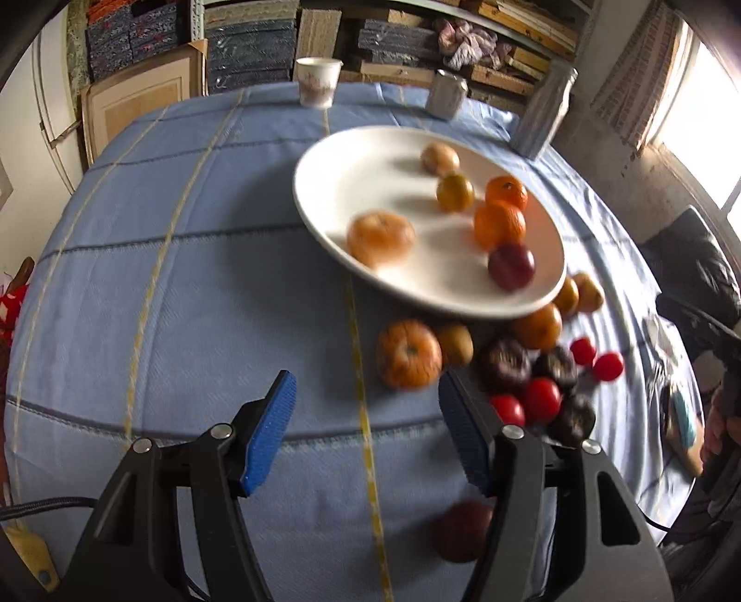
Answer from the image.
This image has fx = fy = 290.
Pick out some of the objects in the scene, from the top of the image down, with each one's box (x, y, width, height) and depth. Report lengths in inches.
- paper cup: [295, 57, 48, 52]; 12.9 in
- silver bottle: [510, 59, 68, 100]; 12.5 in
- silver can: [426, 69, 42, 51]; 14.6 in
- white plate: [294, 126, 271, 193]; 10.0 in
- small brown fruit: [421, 143, 39, 34]; 10.7 in
- orange tomato: [485, 176, 43, 35]; 9.7 in
- orange tomato: [473, 202, 53, 49]; 8.2 in
- small brown fruit: [573, 272, 32, 41]; 7.9 in
- small brown fruit: [553, 275, 26, 43]; 7.8 in
- small brown fruit: [437, 324, 37, 43]; 6.5 in
- red cherry tomato: [570, 336, 27, 31]; 7.4 in
- dark brown mushroom: [478, 339, 54, 55]; 6.6 in
- red cherry tomato: [521, 377, 40, 48]; 6.1 in
- red cherry tomato: [490, 395, 36, 32]; 5.7 in

